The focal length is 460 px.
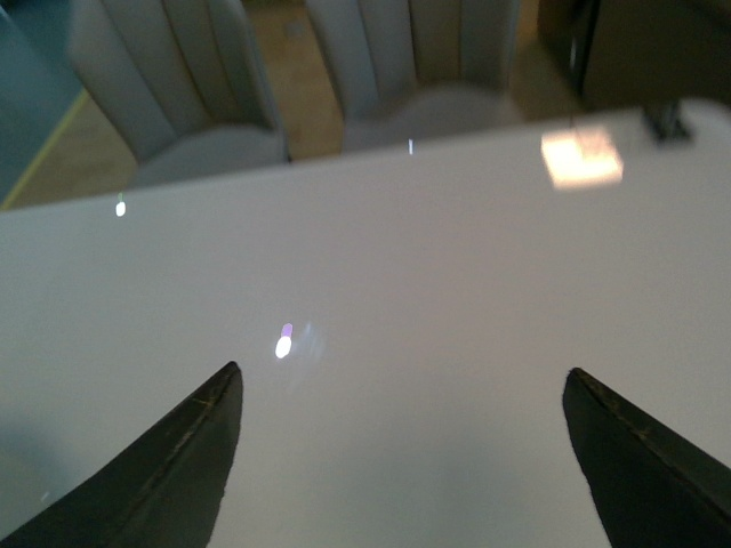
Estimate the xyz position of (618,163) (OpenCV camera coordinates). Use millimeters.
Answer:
(322, -148, 575)

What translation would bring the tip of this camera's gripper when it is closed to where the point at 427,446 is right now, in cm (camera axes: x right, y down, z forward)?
(4.7, 12.6, 30.1)

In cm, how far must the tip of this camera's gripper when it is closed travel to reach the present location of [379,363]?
36.6

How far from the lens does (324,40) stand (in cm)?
104.9

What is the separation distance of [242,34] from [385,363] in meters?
0.94

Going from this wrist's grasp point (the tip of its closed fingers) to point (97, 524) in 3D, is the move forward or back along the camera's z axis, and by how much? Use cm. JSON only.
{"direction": "back", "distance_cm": 4.2}

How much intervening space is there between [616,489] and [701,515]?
18mm

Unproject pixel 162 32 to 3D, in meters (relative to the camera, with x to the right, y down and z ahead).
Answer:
(-0.485, -0.590, 1.075)

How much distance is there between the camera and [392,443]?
40.9 cm

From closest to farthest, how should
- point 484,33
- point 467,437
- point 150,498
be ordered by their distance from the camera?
point 150,498 → point 467,437 → point 484,33

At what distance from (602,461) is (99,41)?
131.0 cm

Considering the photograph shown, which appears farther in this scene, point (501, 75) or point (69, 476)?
point (501, 75)

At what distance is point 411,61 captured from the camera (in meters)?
1.13

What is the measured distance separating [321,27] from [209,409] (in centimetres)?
112.2

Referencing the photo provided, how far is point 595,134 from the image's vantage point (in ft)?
2.02

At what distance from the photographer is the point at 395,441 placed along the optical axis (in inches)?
16.11

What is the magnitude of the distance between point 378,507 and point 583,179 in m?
0.45

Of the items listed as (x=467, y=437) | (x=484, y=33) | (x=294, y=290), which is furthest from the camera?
(x=484, y=33)

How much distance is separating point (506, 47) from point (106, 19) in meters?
0.93

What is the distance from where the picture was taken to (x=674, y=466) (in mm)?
70

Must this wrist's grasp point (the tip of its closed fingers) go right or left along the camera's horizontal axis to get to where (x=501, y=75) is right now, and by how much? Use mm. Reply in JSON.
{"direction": "right", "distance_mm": 325}

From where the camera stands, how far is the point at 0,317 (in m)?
0.60

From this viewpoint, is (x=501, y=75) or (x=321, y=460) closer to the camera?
(x=321, y=460)

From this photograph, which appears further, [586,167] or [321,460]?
[586,167]

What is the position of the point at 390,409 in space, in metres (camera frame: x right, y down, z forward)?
(0.023, 0.123, 0.429)

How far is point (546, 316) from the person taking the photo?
0.46m

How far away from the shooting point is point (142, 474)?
0.07 m
